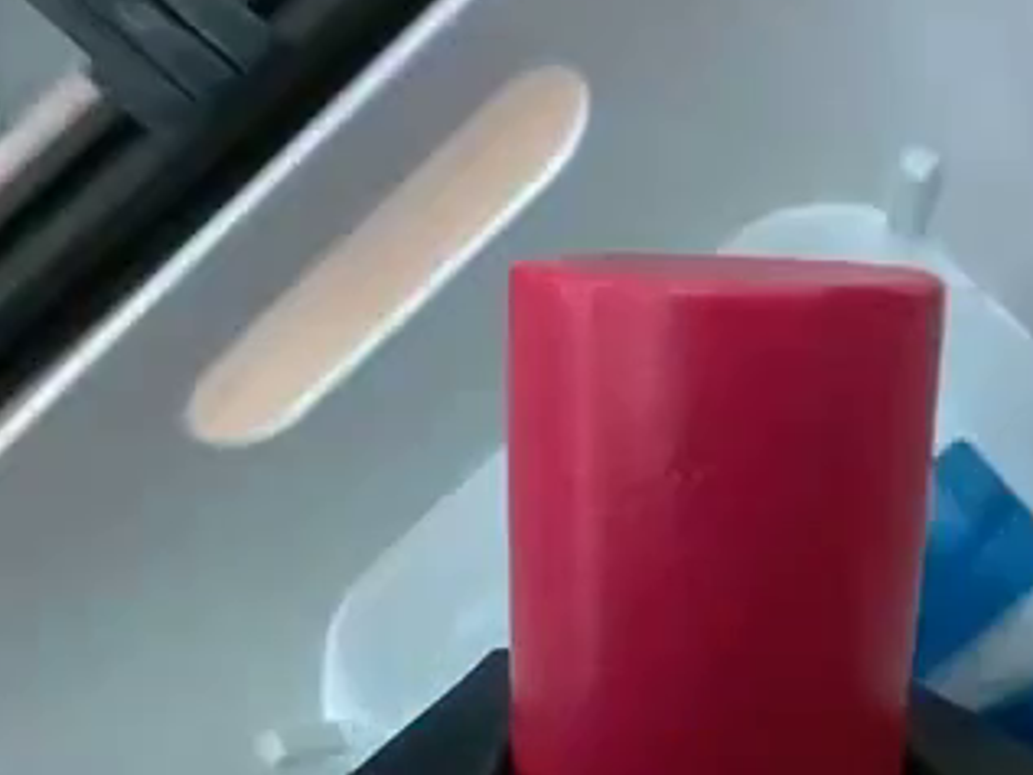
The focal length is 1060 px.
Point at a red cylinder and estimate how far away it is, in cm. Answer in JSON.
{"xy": [725, 379], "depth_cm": 6.4}
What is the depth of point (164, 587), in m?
0.128
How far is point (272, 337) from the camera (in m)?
0.125
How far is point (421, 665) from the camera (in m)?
0.171
